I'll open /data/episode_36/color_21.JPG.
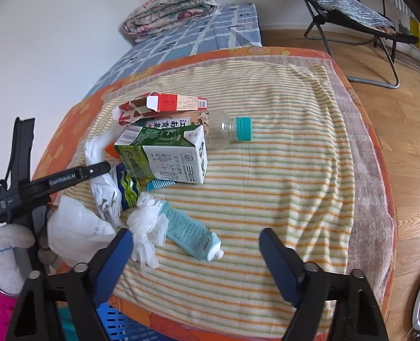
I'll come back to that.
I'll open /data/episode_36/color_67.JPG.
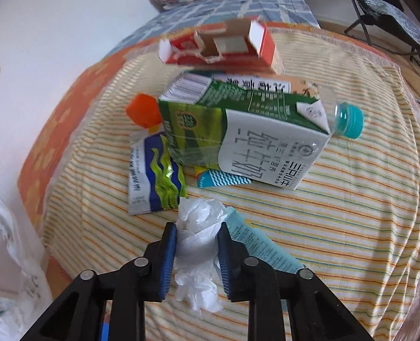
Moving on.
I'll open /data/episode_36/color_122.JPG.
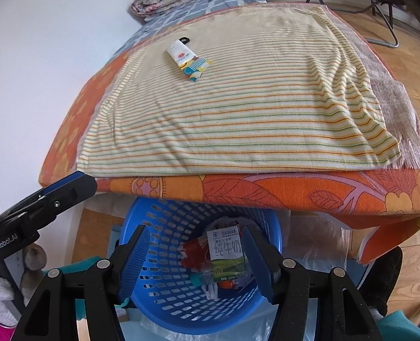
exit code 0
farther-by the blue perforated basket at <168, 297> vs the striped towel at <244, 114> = 51 millimeters
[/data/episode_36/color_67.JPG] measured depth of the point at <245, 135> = 104 millimeters
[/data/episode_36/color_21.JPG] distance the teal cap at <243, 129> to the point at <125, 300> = 279 millimeters
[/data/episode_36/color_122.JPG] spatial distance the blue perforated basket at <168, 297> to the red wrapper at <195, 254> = 132 millimeters
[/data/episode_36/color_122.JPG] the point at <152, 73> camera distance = 338 millimeters
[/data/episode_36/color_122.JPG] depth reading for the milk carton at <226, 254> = 314 millimeters
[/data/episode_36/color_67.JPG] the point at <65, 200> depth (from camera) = 211 millimeters
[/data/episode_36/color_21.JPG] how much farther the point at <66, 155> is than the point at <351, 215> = 298 millimeters
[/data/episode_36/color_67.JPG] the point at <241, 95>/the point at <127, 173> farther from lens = The point at <127, 173>
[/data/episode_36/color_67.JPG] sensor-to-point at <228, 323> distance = 107 millimeters
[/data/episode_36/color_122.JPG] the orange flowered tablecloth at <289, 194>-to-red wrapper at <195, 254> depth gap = 221 millimeters
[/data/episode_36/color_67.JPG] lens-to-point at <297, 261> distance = 106 millimeters
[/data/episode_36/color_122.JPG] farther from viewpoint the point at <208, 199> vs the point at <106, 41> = The point at <106, 41>
